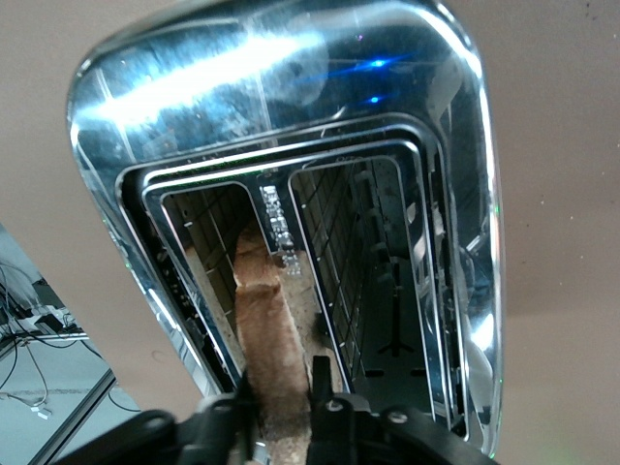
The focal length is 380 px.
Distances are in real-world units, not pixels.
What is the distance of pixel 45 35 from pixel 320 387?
0.35 meters

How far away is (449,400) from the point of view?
0.558 feet

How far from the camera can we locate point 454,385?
16.5cm

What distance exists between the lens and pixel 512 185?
29.4 centimetres

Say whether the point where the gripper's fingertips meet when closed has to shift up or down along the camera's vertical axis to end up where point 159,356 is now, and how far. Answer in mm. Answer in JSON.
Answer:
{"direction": "down", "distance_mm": 95}

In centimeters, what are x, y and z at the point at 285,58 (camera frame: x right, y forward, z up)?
(-0.8, 10.6, 5.0)

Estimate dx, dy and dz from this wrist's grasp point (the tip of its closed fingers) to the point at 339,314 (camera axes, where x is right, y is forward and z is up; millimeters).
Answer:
(23, 9, 26)

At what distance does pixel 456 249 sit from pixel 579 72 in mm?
209

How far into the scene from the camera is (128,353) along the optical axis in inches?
19.62

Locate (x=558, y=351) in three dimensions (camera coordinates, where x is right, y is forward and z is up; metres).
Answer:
(0.241, 0.365, -0.112)

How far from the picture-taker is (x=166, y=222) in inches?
5.86

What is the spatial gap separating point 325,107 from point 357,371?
13.2 cm

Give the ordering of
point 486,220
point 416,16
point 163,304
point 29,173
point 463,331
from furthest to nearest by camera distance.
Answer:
point 29,173, point 163,304, point 463,331, point 486,220, point 416,16

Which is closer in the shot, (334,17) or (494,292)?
(334,17)

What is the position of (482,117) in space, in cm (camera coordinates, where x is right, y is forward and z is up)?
(4.9, 10.7, 3.4)

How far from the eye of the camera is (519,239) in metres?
0.32

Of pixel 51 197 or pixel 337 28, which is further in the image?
pixel 51 197

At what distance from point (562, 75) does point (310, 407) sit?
10.53 inches

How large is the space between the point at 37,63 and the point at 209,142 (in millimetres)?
302

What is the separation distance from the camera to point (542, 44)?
0.24 metres

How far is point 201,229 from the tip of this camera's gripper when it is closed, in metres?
0.08

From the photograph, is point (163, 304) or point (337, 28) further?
point (163, 304)

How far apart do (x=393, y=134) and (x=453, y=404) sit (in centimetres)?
13.0

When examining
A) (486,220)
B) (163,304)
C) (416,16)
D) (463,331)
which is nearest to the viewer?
(416,16)

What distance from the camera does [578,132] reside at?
26.6 centimetres

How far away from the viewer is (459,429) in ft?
0.59

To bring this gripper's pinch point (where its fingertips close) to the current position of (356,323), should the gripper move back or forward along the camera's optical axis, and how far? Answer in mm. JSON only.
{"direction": "forward", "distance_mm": 40}
